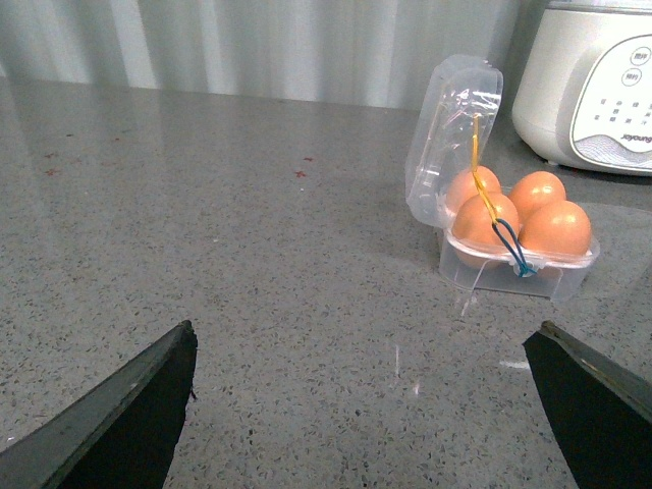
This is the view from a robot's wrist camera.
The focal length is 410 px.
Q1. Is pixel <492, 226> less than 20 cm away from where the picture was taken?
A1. no

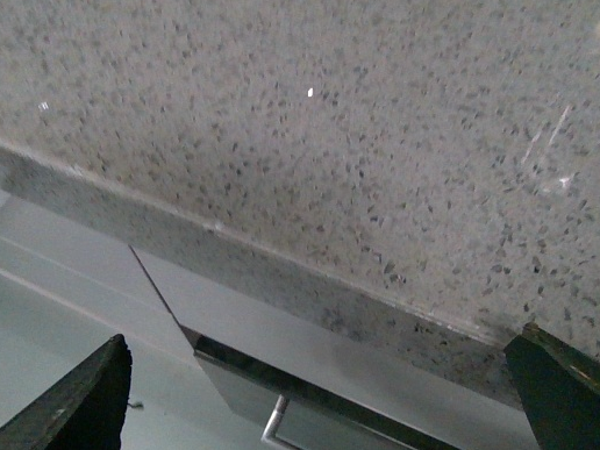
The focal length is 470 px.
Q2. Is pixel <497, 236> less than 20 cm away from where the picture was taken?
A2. yes

